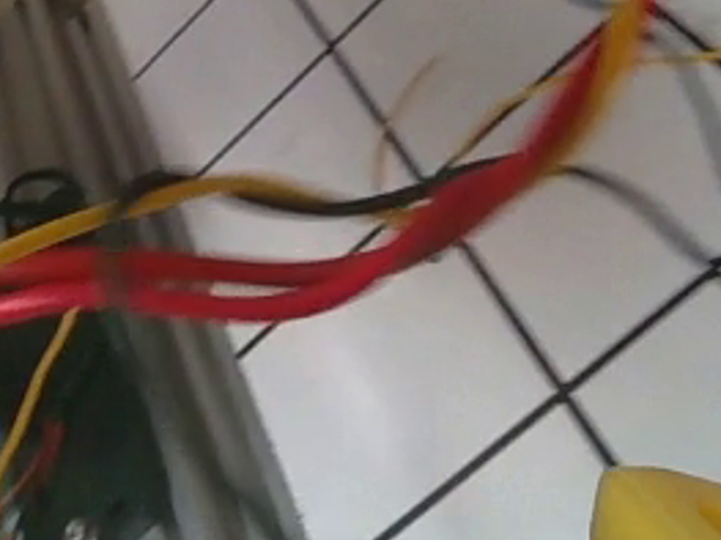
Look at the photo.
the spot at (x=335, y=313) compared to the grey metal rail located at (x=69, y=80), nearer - the spot at (x=335, y=313)
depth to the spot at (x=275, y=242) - 436 mm
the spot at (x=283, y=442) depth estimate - 391 mm
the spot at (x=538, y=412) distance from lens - 336 mm
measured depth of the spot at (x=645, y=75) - 356 mm
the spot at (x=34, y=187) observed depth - 562 mm
